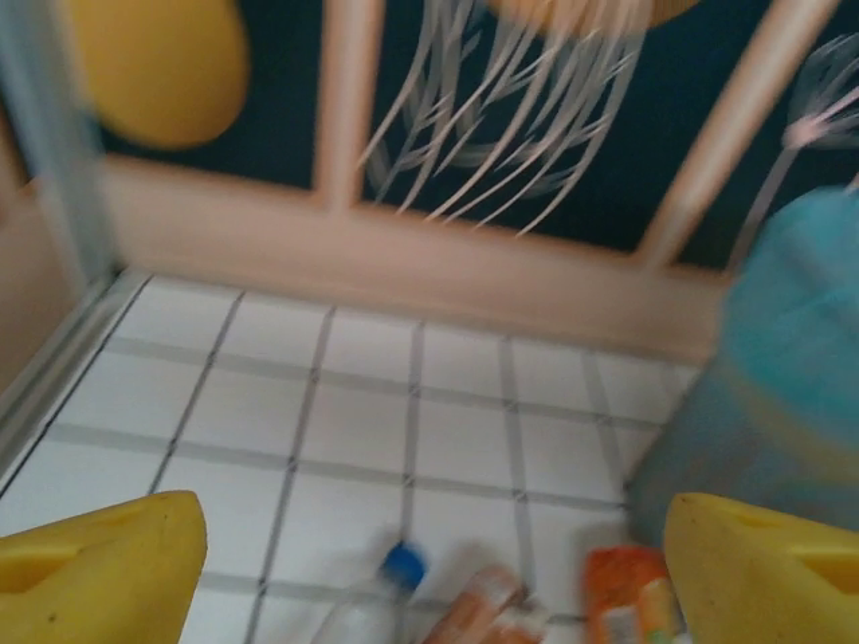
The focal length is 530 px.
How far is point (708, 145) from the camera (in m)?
0.495
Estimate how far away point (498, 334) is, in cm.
61.5
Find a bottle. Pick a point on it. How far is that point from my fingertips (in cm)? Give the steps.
Where the fingertips would meet: at (434, 518), depth ≈ 9.4 cm
Bottle: at (353, 623), depth ≈ 34.2 cm
Forward = object depth - fingertip depth = 34.2 - 9.4 = 24.8 cm
Right of the fingertips ≈ -4.9 cm
Down from the fingertips ≈ 16.0 cm
Distance = sqrt(forward^2 + right^2 + down^2) = sqrt(24.8^2 + (-4.9)^2 + 16.0^2) = 29.9 cm
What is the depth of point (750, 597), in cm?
7.0
